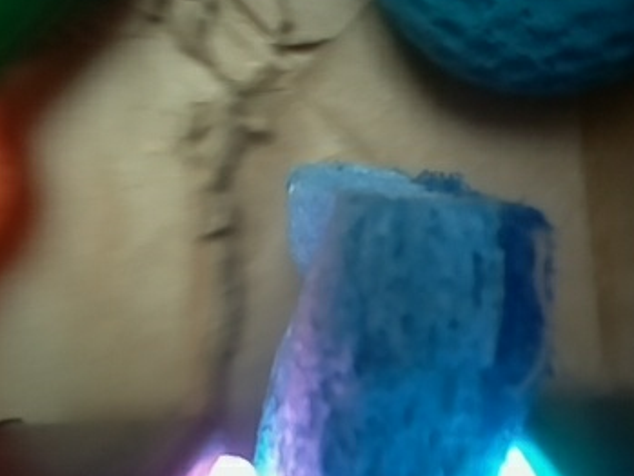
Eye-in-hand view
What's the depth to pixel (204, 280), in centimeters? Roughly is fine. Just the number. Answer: 8
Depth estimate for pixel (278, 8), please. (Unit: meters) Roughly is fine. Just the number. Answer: 0.08
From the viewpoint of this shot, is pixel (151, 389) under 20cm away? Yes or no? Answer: Yes
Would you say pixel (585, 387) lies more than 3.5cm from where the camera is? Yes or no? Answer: Yes
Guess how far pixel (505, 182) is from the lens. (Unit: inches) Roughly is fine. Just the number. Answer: 3
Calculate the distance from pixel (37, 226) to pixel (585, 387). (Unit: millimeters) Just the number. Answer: 81
